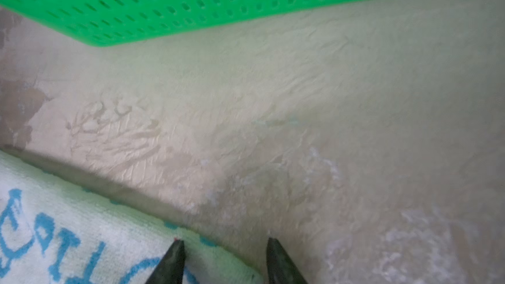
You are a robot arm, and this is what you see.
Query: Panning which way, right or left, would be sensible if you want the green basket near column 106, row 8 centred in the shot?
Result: left
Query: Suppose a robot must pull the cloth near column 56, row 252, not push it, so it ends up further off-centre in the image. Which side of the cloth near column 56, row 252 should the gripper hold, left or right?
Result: left
